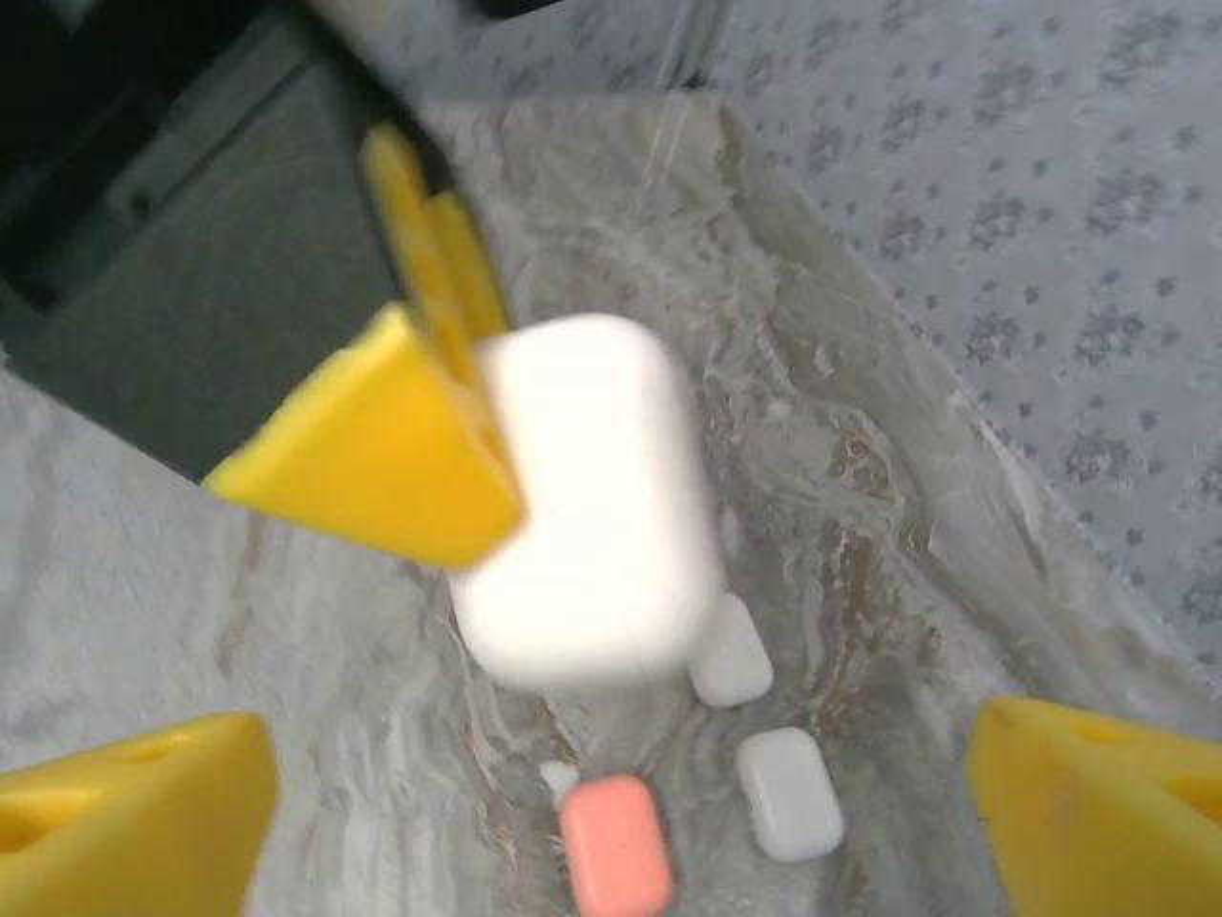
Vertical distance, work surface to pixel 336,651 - 0.0 centimetres
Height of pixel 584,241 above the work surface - 0.0 centimetres
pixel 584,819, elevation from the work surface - 1.9 centimetres
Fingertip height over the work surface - 28.0 centimetres
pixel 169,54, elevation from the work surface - 30.7 centimetres
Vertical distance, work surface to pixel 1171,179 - 18.9 centimetres
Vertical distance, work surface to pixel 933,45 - 15.4 centimetres
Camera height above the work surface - 37.4 centimetres
